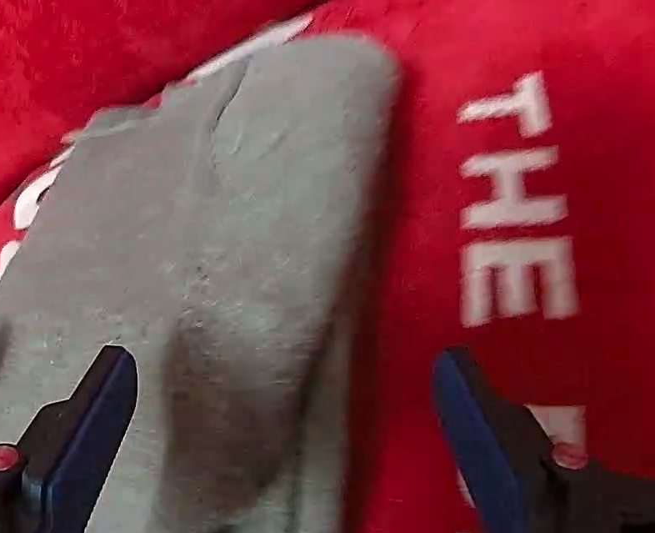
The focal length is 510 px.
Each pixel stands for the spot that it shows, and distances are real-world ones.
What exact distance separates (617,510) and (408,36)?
0.751 feet

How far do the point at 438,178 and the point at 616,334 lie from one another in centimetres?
8.9

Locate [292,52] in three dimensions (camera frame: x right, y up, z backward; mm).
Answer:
(-14, 95, -214)

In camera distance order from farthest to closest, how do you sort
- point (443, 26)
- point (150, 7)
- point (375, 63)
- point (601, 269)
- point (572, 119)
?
1. point (150, 7)
2. point (443, 26)
3. point (375, 63)
4. point (572, 119)
5. point (601, 269)

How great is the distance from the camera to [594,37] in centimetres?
17.7

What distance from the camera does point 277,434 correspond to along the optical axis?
145 mm

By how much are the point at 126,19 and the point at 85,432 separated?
10.73 inches

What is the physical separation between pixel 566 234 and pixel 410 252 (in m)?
0.06

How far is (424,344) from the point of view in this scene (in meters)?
0.16

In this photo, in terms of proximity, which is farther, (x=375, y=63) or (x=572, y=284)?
(x=375, y=63)

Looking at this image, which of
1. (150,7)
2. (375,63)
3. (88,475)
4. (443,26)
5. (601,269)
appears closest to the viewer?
(88,475)

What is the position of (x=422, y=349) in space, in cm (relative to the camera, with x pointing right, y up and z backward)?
(3.0, -2.6, -16.1)

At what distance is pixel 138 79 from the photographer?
0.33m

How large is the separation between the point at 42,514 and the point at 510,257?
0.15m

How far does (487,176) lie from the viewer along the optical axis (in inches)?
7.00

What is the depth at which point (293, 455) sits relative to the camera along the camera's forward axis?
0.471 feet

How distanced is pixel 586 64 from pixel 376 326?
13.2cm

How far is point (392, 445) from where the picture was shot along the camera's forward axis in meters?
0.15

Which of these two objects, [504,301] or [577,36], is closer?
[504,301]

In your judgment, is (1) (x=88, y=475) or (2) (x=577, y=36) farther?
(2) (x=577, y=36)

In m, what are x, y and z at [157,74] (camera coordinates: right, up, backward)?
(-0.120, 0.135, -0.331)

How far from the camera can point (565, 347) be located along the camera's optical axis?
0.14 m

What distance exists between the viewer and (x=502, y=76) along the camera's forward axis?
19.4cm
